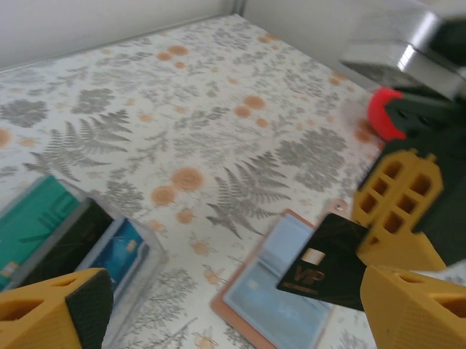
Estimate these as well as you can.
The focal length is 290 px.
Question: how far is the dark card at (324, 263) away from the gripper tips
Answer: About 3.3 inches from the dark card at (324, 263).

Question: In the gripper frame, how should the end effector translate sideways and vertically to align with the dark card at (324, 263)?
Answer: You'd move 2.0 inches right and 1.6 inches down.

